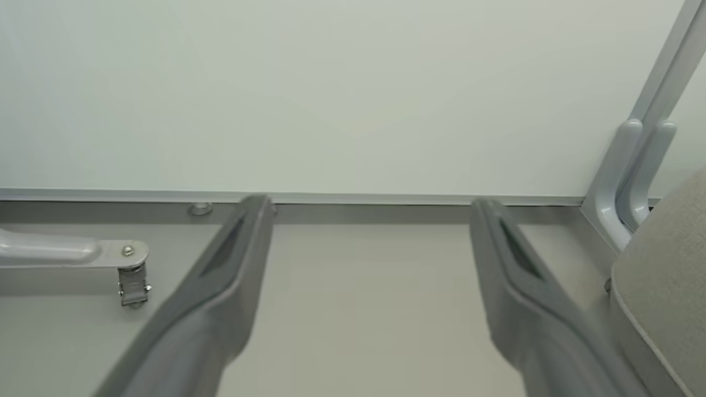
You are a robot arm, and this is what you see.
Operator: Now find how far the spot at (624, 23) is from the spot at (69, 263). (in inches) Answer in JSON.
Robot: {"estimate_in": 32}
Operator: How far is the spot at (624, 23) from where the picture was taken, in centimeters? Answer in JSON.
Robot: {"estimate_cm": 70}
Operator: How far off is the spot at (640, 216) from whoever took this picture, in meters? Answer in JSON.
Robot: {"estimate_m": 0.86}
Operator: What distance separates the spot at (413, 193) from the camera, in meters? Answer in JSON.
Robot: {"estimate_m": 0.83}
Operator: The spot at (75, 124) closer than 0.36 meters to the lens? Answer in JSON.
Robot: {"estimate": false}
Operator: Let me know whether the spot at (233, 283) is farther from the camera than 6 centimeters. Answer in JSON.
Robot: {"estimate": true}
